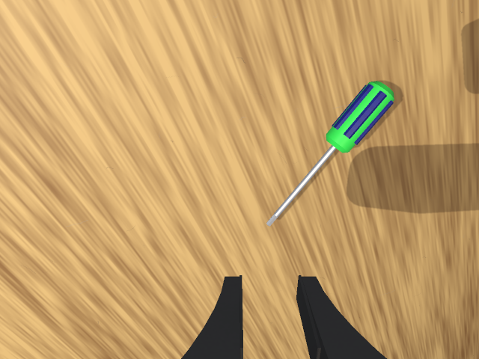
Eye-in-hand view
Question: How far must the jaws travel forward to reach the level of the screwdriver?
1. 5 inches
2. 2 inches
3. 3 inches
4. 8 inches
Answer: 1. 5 inches

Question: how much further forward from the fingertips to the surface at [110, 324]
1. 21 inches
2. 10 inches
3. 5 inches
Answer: 3. 5 inches

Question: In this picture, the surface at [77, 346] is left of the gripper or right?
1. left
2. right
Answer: 1. left

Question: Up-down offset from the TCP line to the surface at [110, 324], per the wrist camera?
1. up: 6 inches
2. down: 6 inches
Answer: 2. down: 6 inches

